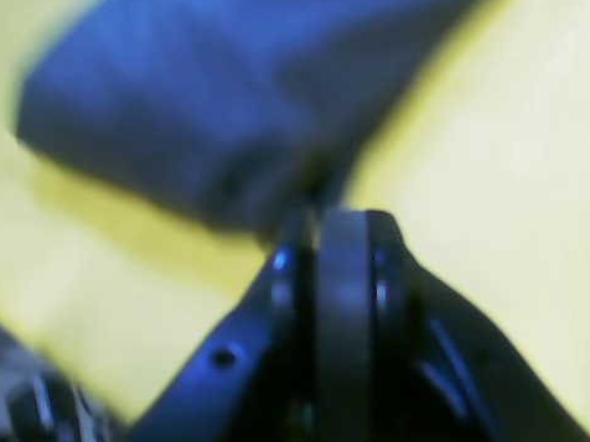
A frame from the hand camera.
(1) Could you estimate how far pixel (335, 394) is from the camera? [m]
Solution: 0.092 metres
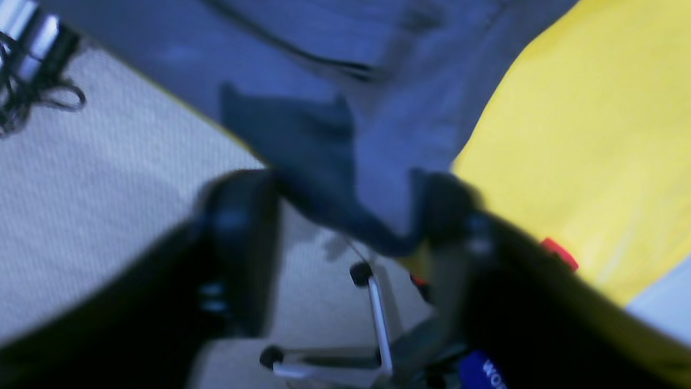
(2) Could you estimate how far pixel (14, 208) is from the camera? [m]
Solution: 0.856 metres
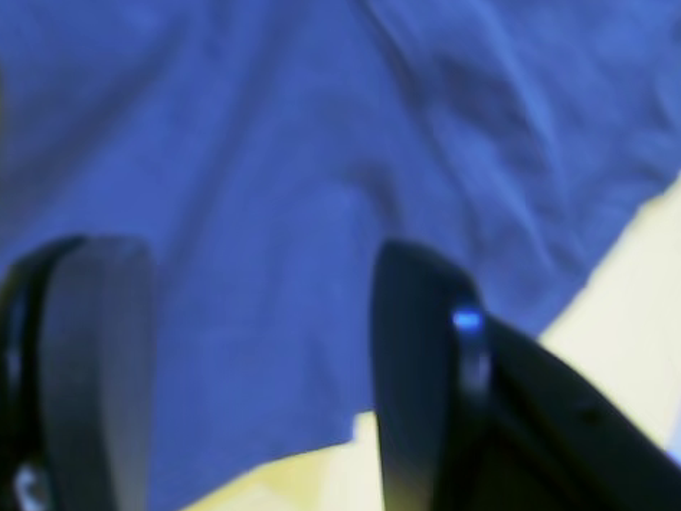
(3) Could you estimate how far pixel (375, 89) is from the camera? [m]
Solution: 0.217 metres
